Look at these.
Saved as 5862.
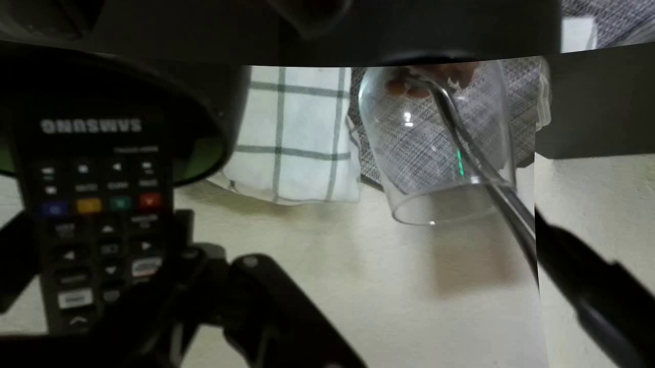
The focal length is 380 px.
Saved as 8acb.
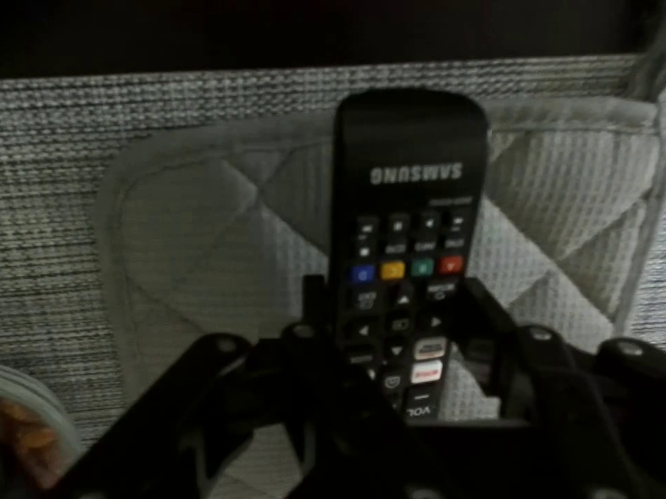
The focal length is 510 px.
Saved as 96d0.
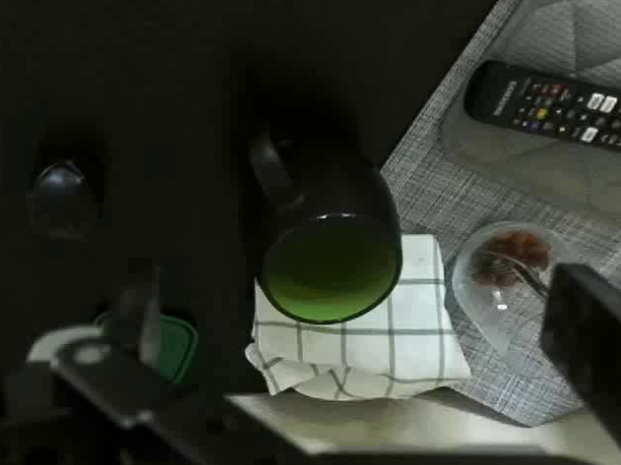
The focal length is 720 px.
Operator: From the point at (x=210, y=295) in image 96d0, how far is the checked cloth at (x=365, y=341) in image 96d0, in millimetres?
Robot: 130
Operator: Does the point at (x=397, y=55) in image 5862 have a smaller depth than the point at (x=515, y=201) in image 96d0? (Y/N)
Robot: Y
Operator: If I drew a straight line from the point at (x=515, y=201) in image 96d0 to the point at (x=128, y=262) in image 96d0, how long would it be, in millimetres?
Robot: 303
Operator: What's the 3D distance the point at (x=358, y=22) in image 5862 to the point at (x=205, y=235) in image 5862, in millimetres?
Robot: 315
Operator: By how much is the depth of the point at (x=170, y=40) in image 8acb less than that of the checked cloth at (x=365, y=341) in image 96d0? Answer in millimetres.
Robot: 412
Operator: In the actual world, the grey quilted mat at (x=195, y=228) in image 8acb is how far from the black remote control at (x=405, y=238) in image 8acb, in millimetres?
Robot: 72
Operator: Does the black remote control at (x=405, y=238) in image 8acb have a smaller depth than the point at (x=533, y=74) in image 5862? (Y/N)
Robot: Y
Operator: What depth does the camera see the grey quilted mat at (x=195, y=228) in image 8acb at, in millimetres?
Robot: 170
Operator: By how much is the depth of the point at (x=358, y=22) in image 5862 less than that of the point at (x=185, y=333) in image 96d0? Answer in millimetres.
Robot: 515
